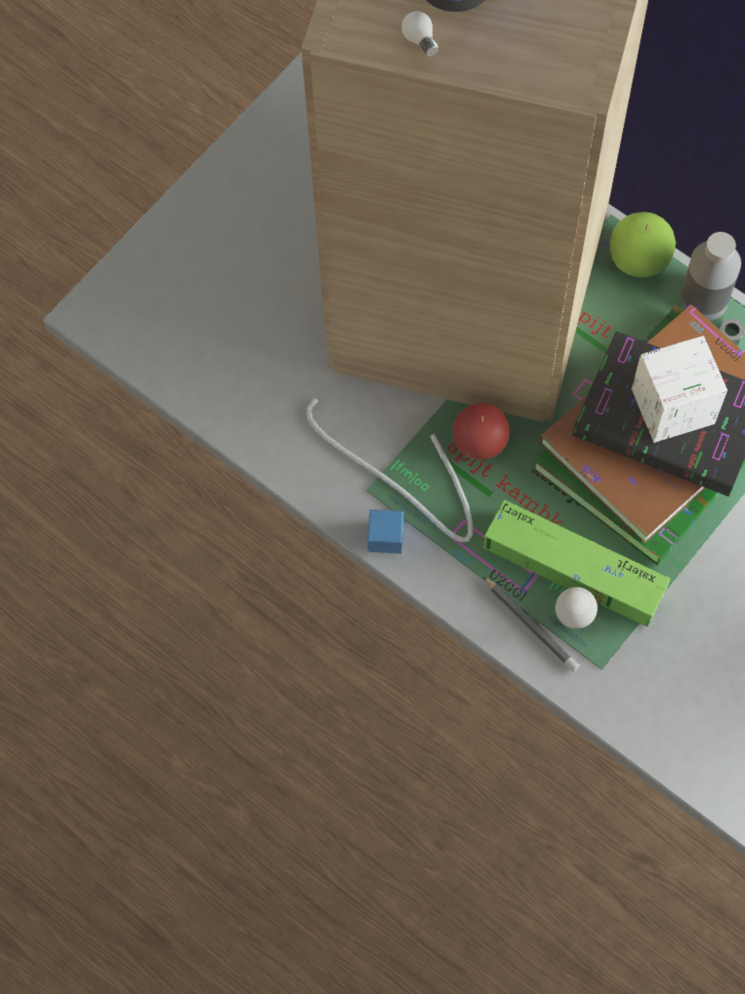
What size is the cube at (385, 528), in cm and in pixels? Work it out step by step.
True size: about 4.4 cm
Endpoints: (384, 552), (386, 511)
Apparent size = sqrt((386 - 384)^2 + (552 - 511)^2) = 41 px
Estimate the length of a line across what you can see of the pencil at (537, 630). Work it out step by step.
True size: about 13.7 cm
Endpoints: (483, 577), (576, 669)
Apparent size = sqrt((576 - 483)^2 + (669 - 577)^2) = 131 px
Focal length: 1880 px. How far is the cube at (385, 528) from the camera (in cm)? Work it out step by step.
Depth = focal length * true size / apparent size = 1880 * 4.4 / 41 = 201.8 cm
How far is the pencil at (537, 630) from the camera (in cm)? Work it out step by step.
Depth = focal length * true size / apparent size = 1880 * 13.7 / 131 = 196.6 cm
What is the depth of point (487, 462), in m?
2.02
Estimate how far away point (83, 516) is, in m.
3.03
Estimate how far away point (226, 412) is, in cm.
205.3
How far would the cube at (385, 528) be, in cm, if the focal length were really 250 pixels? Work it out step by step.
Depth = focal length * true size / apparent size = 250 * 4.4 / 41 = 26.8 cm
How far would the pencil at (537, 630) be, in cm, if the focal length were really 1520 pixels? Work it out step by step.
Depth = focal length * true size / apparent size = 1520 * 13.7 / 131 = 159.0 cm
